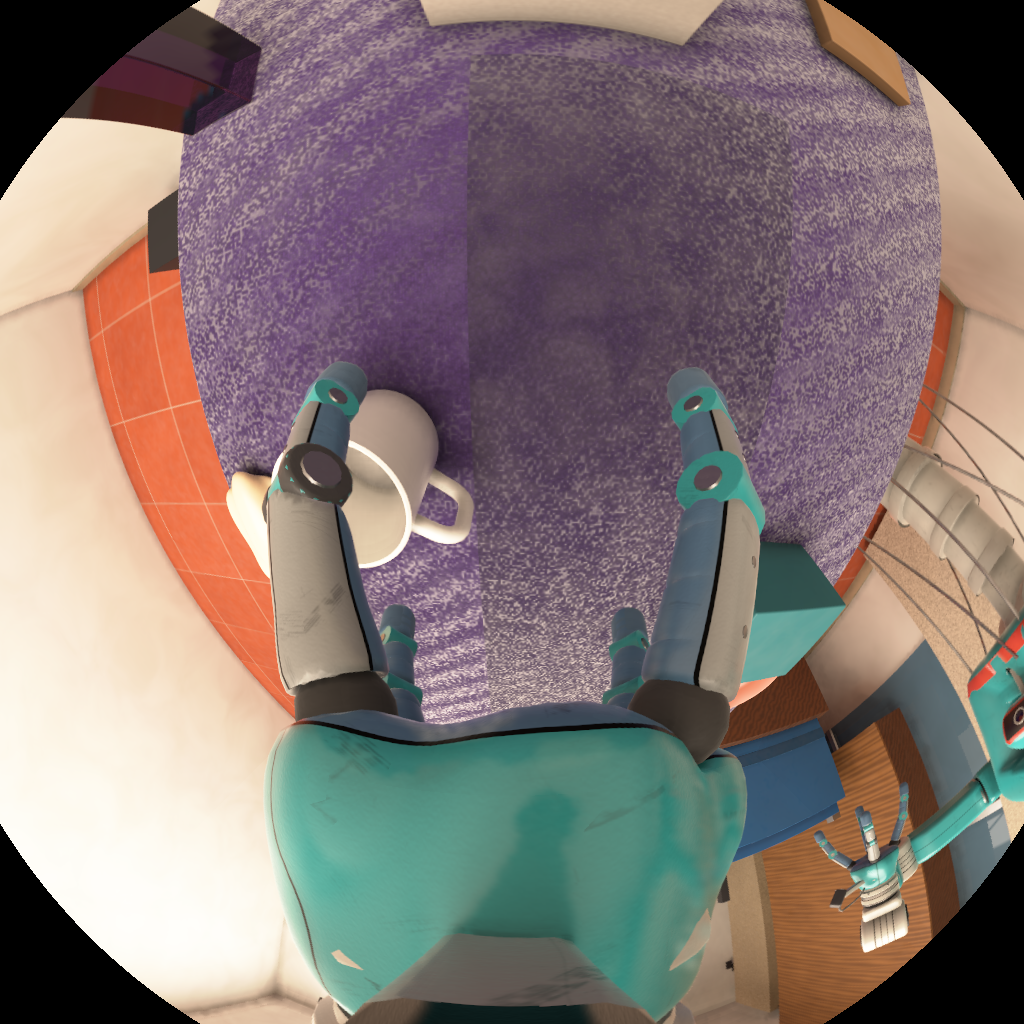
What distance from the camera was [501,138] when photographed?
14.0 cm

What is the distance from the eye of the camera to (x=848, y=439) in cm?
24.8

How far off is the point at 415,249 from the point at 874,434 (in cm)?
46.3

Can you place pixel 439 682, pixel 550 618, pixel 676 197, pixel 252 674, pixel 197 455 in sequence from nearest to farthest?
pixel 676 197 < pixel 550 618 < pixel 439 682 < pixel 197 455 < pixel 252 674

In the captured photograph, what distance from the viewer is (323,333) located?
0.216 metres

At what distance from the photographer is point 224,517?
1.079 m

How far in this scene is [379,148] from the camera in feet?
0.459

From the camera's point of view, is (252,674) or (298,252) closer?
(298,252)

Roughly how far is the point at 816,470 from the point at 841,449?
0.130 feet

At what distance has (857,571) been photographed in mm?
1234

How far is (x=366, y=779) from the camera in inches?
1.11

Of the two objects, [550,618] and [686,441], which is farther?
[550,618]

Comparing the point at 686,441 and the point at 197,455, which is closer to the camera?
the point at 686,441

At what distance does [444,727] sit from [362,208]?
0.277 metres

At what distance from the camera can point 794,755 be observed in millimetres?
858

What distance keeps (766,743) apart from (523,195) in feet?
5.384

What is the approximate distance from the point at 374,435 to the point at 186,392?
122.2 centimetres

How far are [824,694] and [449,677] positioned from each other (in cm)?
223.6

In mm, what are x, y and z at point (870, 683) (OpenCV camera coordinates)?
(1801, 862, 1017)

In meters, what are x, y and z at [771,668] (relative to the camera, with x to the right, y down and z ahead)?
(0.278, 0.168, 0.292)

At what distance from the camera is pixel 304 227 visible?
16.8cm

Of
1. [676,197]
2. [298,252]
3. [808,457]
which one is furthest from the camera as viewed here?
[808,457]

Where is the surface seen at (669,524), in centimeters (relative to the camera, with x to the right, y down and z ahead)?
(14.3, 1.1, 30.7)
